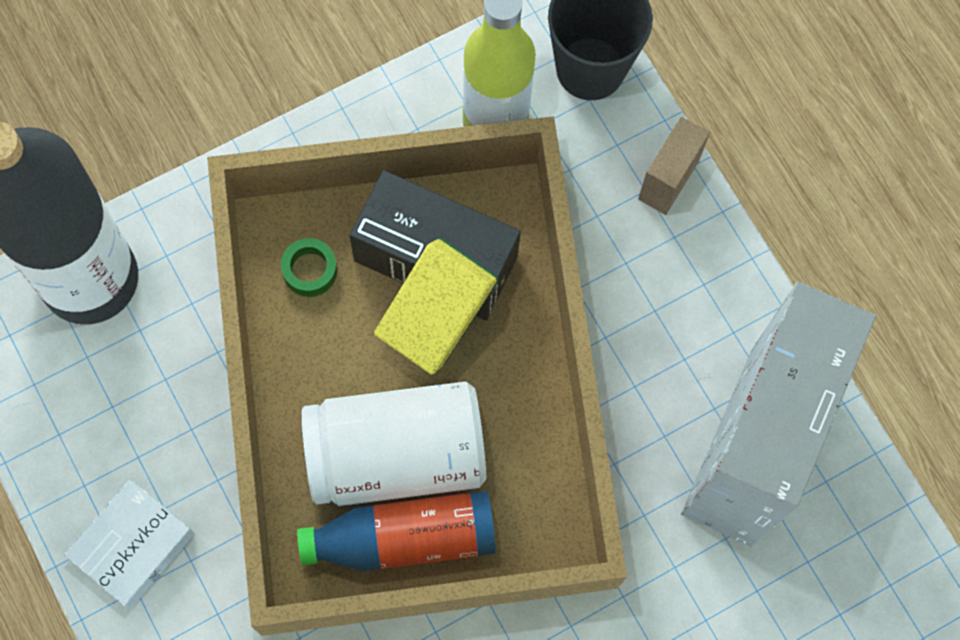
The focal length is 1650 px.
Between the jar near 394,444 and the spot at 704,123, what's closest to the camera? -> jar near 394,444
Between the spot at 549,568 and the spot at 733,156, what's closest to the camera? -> spot at 549,568
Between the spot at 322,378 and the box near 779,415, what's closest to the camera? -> box near 779,415
